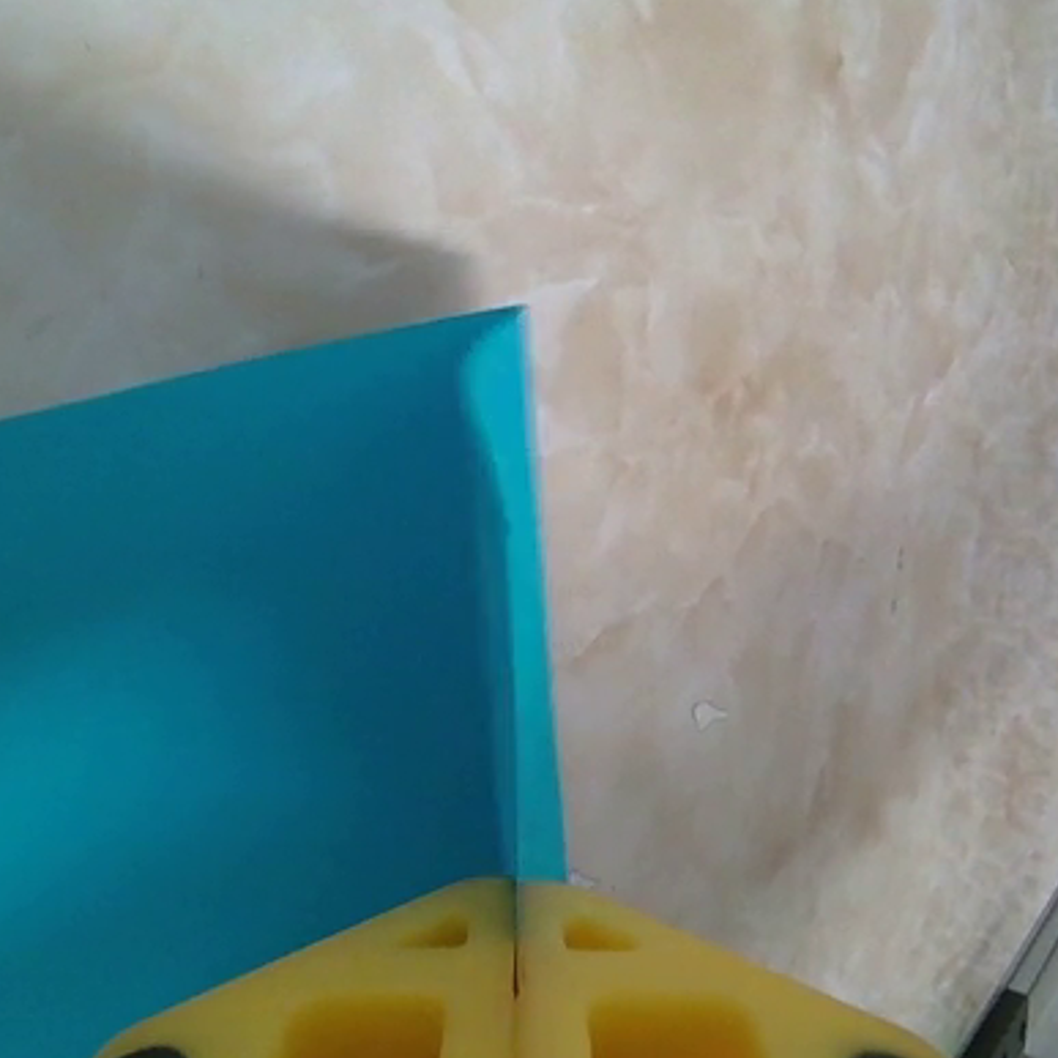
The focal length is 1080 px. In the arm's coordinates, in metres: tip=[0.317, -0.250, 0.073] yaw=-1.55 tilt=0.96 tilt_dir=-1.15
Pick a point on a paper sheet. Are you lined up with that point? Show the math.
Paper sheet: at (195, 701)
Where the gripper would land if lowered straight down: (173, 807)
Gap right in the image ≈ 0.003 m
Gap up in the image ≈ 0.012 m
Image right, in the arm's axes = (cos(yaw), sin(yaw)) = (cos(-1.55), sin(-1.55)) = (0.021, -1.000)
Image up, in the arm's axes = (-sin(yaw), cos(yaw)) = (1.000, 0.021)
Move = gap right × image right + gap up × image up = 0.003 × (0.021, -1.000) + 0.012 × (1.000, 0.021) = (0.012, -0.003) m
Target = tip + move = (0.317, -0.250) + (0.012, -0.003) = (0.329, -0.253) m
Length of the move = √(0.012² + (-0.003)²) = 0.012 m
Lined up (within 0.02 m)? 0.012 < 0.02, so yes
